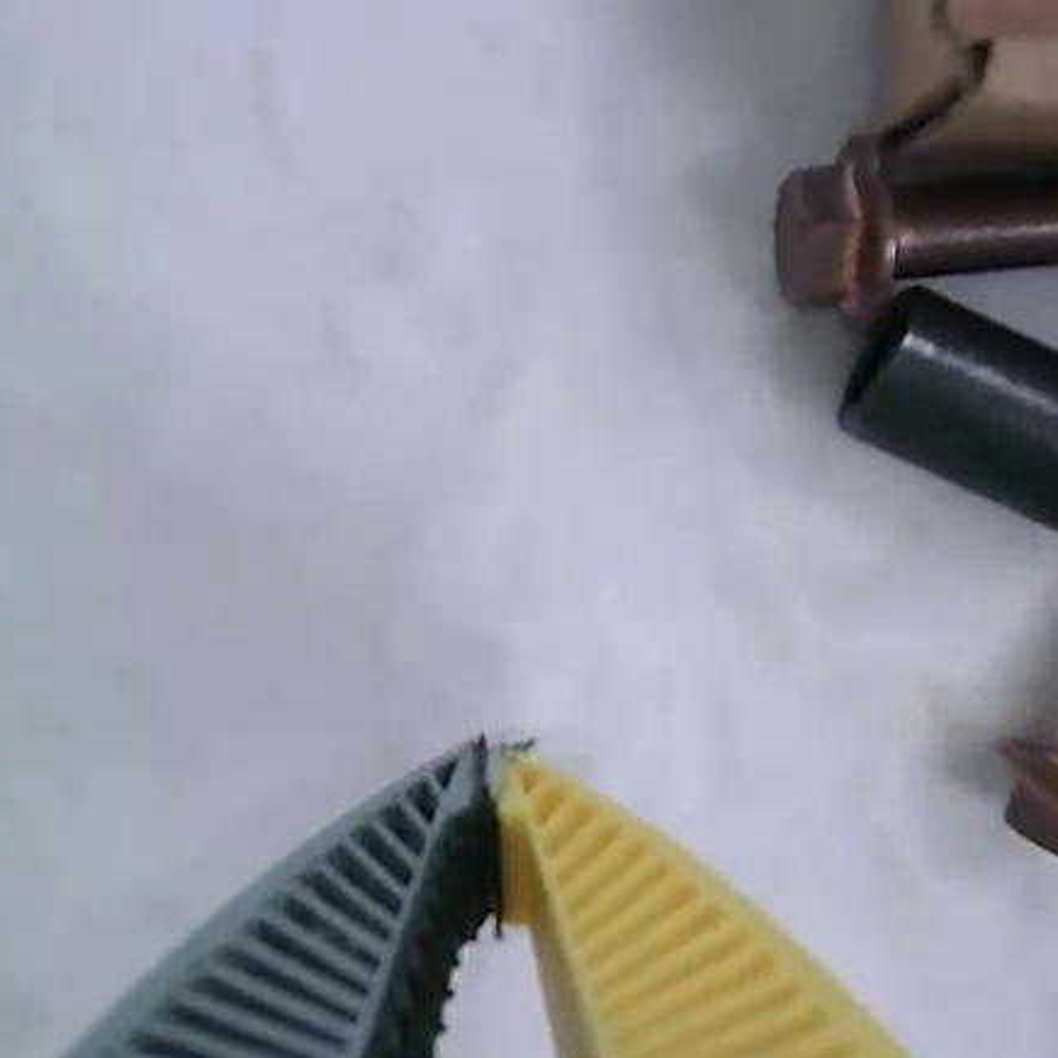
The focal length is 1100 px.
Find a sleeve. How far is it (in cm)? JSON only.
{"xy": [1020, 421], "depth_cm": 12.1}
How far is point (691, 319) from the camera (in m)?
0.14
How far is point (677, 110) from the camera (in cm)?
13.3
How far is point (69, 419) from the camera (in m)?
0.14
